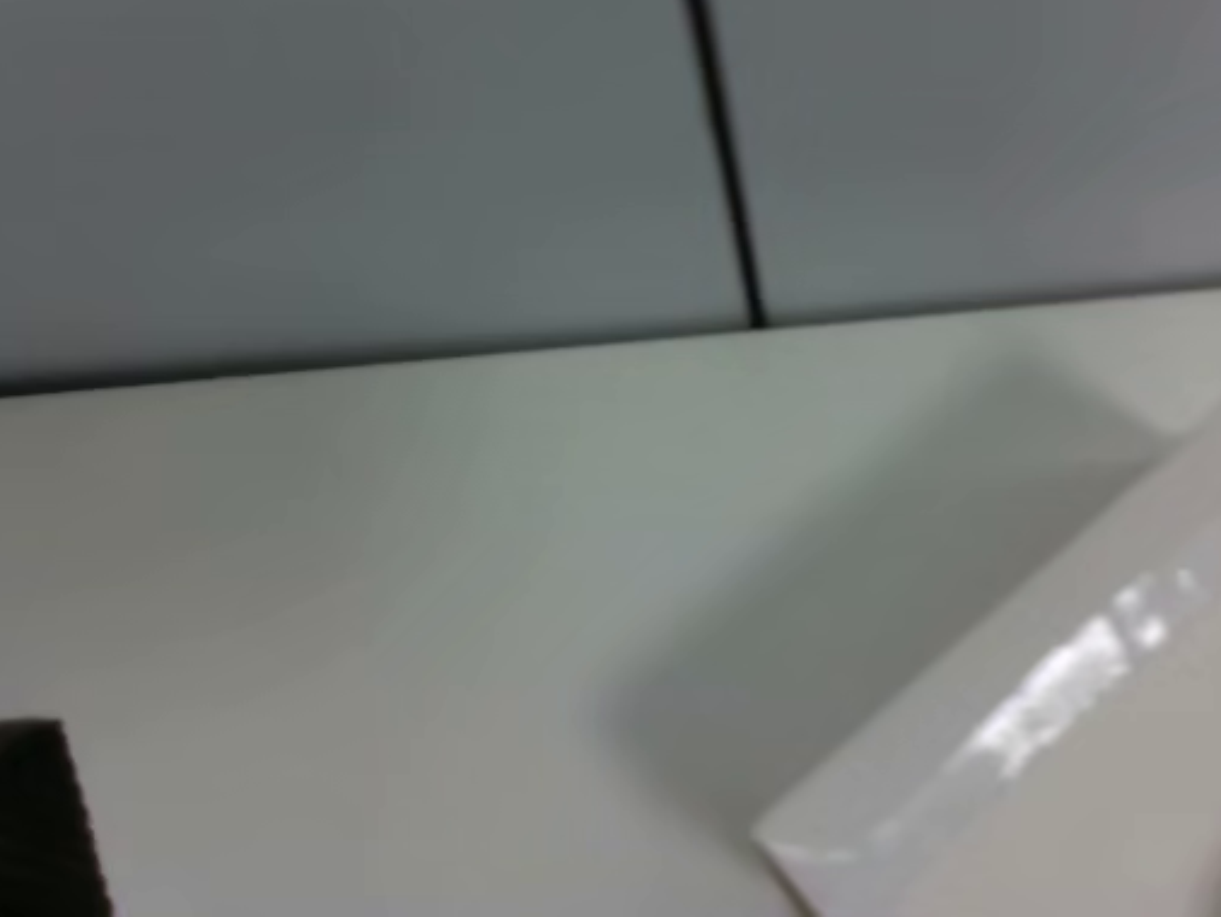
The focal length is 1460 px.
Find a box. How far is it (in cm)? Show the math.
Position in the image: (1082, 655)
Edge pixels: (1012, 597), (1104, 699)
Span in the image = √((1104 − 1012)² + (699 − 597)²) = 137 px
Real span ≈ 2.7 cm
Distance = focal length × real span ÷ span in the image = 1460 × 2.7 ÷ 137 = 28.8 cm
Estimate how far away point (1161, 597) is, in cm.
27.7
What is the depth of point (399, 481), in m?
0.374
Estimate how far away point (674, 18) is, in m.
0.297
